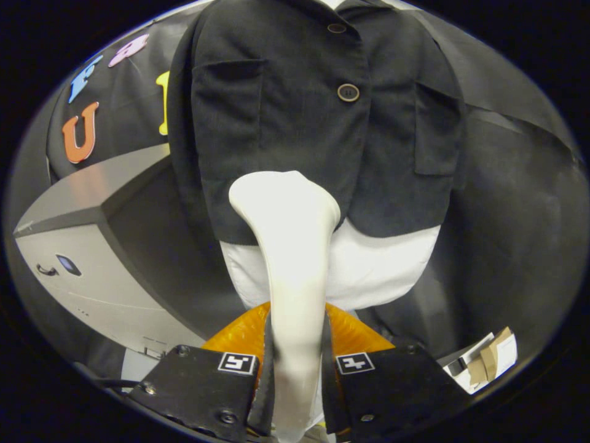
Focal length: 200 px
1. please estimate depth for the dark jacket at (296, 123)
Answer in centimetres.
The depth is 17.7 centimetres.
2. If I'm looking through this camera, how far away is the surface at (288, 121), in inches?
Roughly 6.9 inches.
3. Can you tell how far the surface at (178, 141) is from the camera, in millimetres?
Around 196 millimetres.
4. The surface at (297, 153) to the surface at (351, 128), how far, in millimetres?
Around 67 millimetres.
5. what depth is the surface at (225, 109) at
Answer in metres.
About 0.165 metres.
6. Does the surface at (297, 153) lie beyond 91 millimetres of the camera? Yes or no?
Yes
